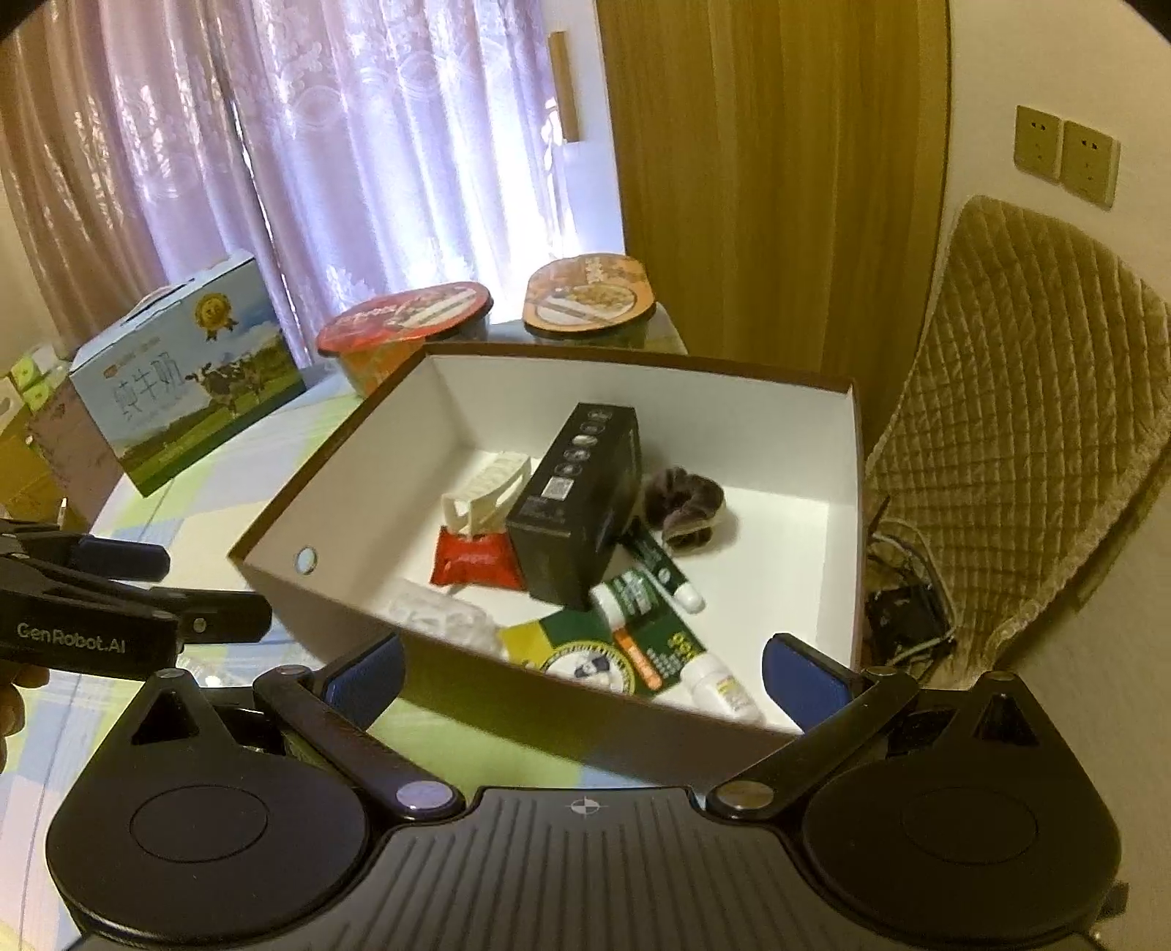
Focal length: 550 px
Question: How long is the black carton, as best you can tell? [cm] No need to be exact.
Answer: 14

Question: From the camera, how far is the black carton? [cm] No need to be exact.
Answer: 32

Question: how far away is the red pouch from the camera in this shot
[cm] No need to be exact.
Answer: 37

